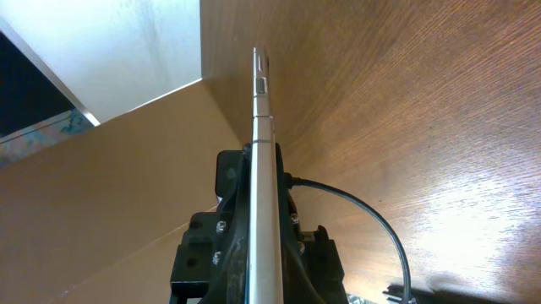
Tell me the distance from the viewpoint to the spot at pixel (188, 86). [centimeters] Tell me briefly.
95.8 cm from the camera.
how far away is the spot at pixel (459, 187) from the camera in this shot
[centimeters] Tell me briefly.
28.7 cm from the camera.
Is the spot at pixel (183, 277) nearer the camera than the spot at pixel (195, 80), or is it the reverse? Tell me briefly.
It looks like the spot at pixel (183, 277) is nearer.
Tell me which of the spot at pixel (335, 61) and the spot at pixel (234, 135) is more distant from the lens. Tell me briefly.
the spot at pixel (234, 135)
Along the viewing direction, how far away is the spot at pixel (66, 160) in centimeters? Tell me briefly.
81.3 cm from the camera.
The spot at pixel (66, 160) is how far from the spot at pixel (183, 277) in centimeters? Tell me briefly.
Looks like 85.5 cm.
